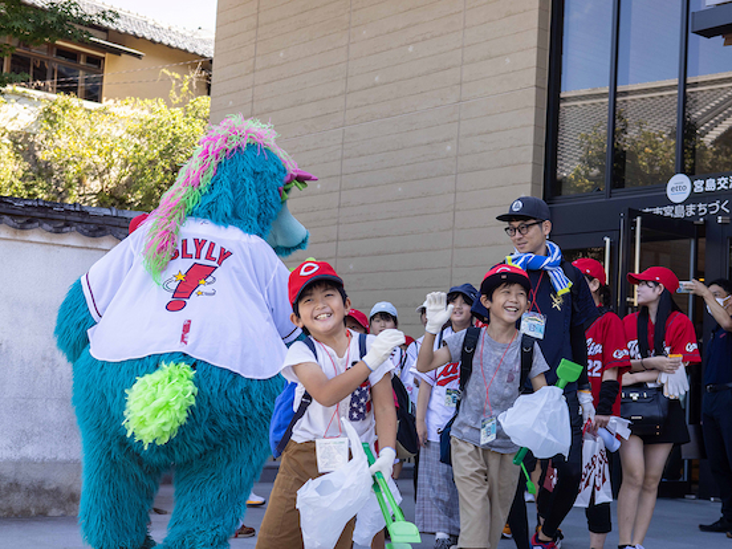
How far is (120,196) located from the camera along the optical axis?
2200cm

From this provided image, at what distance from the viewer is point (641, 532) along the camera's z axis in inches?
218

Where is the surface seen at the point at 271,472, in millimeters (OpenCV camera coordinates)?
(-959, 2007, 9031)

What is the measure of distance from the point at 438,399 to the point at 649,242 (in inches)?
135

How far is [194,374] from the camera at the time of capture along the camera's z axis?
387cm

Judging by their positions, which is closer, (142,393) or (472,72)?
(142,393)

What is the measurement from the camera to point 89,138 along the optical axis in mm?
21288

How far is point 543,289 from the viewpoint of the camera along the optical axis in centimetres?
478

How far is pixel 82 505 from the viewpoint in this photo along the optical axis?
401cm

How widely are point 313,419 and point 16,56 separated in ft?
83.9

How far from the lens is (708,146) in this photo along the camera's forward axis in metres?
8.95

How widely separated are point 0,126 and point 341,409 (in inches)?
755

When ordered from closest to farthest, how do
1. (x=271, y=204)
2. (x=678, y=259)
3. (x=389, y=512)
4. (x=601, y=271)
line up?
(x=389, y=512), (x=271, y=204), (x=601, y=271), (x=678, y=259)

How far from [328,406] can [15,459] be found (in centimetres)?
365

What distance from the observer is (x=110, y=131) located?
21783mm

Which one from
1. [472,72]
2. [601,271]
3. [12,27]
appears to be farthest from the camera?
[12,27]

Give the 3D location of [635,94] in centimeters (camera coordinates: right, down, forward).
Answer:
(293, -195, 964)

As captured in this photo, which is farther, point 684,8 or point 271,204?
point 684,8

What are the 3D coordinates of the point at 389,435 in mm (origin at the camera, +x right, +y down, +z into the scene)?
(88, 610, 3368)

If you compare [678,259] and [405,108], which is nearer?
[678,259]

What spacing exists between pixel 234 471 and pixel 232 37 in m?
11.1

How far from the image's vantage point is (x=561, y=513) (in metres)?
5.01

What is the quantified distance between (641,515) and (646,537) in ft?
3.73
